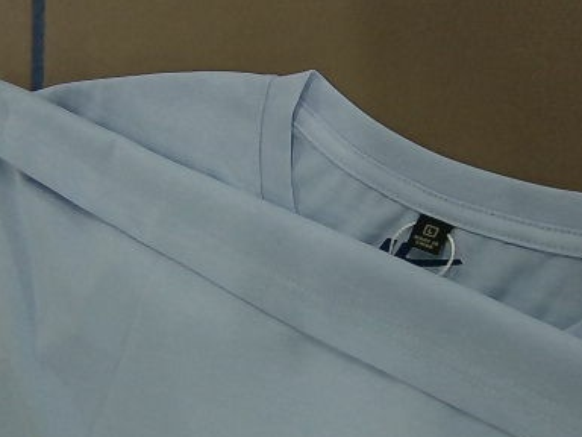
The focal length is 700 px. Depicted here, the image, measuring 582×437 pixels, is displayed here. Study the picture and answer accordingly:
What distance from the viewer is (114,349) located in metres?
0.36

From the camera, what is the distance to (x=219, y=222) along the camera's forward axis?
13.39 inches

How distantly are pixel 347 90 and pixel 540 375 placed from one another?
5.78 inches

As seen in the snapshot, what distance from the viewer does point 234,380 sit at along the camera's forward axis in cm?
32.9

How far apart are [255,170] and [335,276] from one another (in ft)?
0.21

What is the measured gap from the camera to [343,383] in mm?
304

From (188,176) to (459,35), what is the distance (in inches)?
5.66

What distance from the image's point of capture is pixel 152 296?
35.5 centimetres

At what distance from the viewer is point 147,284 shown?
35.7 centimetres

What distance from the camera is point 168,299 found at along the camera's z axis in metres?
0.35

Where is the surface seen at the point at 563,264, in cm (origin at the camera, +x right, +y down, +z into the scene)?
(10.5, 1.8, 26.8)

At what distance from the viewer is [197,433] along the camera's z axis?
33.5 centimetres

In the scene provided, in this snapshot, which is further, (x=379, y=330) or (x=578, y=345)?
(x=379, y=330)

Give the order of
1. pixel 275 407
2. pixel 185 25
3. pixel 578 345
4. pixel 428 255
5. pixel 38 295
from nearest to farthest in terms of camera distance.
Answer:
pixel 578 345 → pixel 428 255 → pixel 275 407 → pixel 185 25 → pixel 38 295

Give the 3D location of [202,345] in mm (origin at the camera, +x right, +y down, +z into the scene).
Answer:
(-43, 62, 339)

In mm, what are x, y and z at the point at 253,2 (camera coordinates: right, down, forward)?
(-18, -103, 343)

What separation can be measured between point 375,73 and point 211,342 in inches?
5.77

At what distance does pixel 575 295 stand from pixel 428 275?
5.8 cm

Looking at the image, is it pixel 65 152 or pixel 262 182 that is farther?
pixel 65 152

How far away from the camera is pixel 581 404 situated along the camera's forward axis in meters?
0.26

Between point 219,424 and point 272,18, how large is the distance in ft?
0.64

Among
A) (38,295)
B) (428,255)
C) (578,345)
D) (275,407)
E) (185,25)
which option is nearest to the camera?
(578,345)
